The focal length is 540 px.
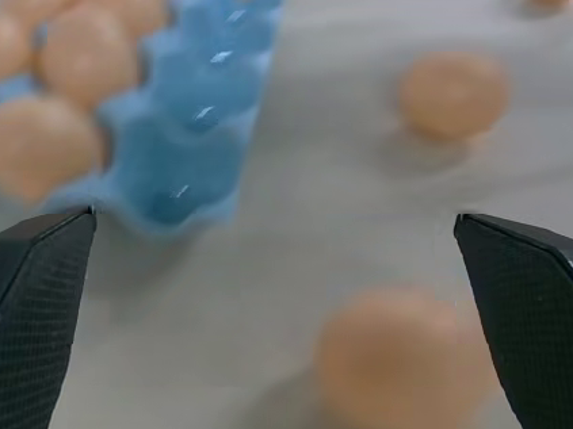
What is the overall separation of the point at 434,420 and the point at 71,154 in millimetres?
128

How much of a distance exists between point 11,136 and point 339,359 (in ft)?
0.388

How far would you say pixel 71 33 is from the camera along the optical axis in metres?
0.195

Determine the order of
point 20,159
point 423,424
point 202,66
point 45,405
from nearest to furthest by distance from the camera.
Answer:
point 45,405
point 423,424
point 20,159
point 202,66

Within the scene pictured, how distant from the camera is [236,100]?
221mm

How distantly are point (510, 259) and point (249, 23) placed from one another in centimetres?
20.6

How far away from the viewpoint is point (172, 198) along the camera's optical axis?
182 millimetres

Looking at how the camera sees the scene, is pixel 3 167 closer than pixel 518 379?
No

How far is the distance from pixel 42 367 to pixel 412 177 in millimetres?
176

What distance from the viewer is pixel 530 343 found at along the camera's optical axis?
0.081 metres

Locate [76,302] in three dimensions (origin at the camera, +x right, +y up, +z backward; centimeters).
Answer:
(-3.6, -1.5, -9.0)

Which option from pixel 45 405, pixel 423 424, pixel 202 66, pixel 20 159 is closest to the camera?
pixel 45 405

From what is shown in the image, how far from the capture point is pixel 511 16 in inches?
13.77

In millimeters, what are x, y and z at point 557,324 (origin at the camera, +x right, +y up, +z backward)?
(36, -15, -75)

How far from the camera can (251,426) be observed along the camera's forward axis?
140mm

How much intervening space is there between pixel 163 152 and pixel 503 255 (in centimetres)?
12.8

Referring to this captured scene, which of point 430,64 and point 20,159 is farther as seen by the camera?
point 430,64

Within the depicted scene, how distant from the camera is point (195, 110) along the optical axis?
21.4 centimetres

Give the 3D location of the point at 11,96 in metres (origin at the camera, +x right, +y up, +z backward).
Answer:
(-0.100, 0.043, -0.183)

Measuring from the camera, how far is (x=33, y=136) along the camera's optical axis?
16.0 cm

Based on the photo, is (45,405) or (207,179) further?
(207,179)

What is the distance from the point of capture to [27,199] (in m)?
0.168
